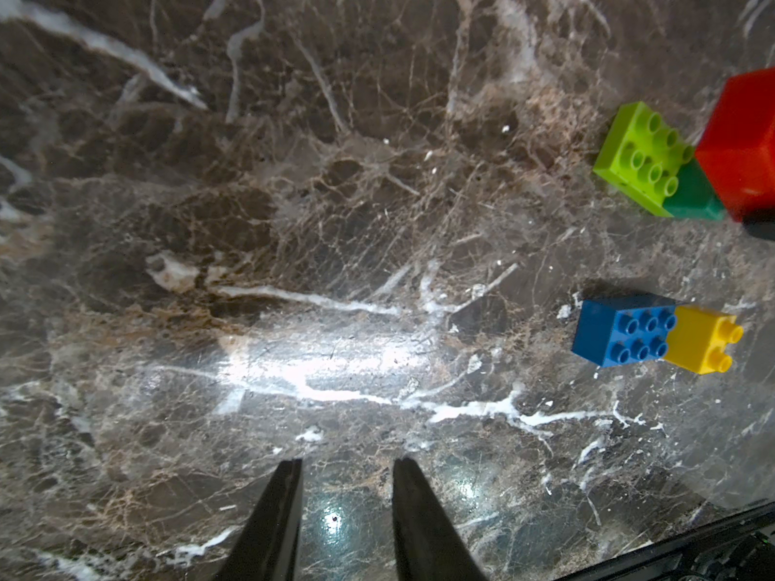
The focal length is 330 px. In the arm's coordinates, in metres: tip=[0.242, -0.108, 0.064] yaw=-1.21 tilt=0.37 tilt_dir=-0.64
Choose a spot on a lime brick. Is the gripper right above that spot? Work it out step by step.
Lime brick: pixel (646, 152)
Where the gripper would land: (307, 375)
Gap right in the image ≈ 0.172 m
Gap up in the image ≈ 0.092 m
Image right, in the arm's axes = (cos(yaw), sin(yaw)) = (cos(-1.21), sin(-1.21)) = (0.353, -0.936)
Image up, in the arm's axes = (-sin(yaw), cos(yaw)) = (0.936, 0.353)
Move = gap right * image right + gap up * image up = 0.172 * (0.353, -0.936) + 0.092 * (0.936, 0.353) = (0.147, -0.129) m
New position = tip + move = (0.242, -0.108) + (0.147, -0.129) = (0.389, -0.237) m
Distance to move = sqrt(0.147^2 + (-0.129)^2) = 0.196 m
Lined up (within 0.02 m)? 0.196 >= 0.02, so no
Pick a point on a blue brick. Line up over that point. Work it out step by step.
Blue brick: pixel (623, 328)
Where the gripper would land: (307, 375)
Gap right in the image ≈ 0.168 m
Gap up in the image ≈ 0.009 m
Image right, in the arm's axes = (cos(yaw), sin(yaw)) = (cos(-1.21), sin(-1.21)) = (0.353, -0.936)
Image up, in the arm's axes = (-sin(yaw), cos(yaw)) = (0.936, 0.353)
Move = gap right * image right + gap up * image up = 0.168 * (0.353, -0.936) + 0.009 * (0.936, 0.353) = (0.068, -0.154) m
New position = tip + move = (0.242, -0.108) + (0.068, -0.154) = (0.310, -0.262) m
Distance to move = sqrt(0.068^2 + (-0.154)^2) = 0.168 m
Lined up before the move (within 0.02 m)? 0.168 >= 0.02, so no
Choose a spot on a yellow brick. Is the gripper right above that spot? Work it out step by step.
Yellow brick: pixel (707, 329)
Where the gripper would land: (307, 375)
Gap right in the image ≈ 0.212 m
Gap up in the image ≈ 0.008 m
Image right, in the arm's axes = (cos(yaw), sin(yaw)) = (cos(-1.21), sin(-1.21)) = (0.353, -0.936)
Image up, in the arm's axes = (-sin(yaw), cos(yaw)) = (0.936, 0.353)
Move = gap right * image right + gap up * image up = 0.212 * (0.353, -0.936) + 0.008 * (0.936, 0.353) = (0.082, -0.196) m
New position = tip + move = (0.242, -0.108) + (0.082, -0.196) = (0.324, -0.304) m
Distance to move = sqrt(0.082^2 + (-0.196)^2) = 0.212 m
Lined up (within 0.02 m)? 0.212 >= 0.02, so no
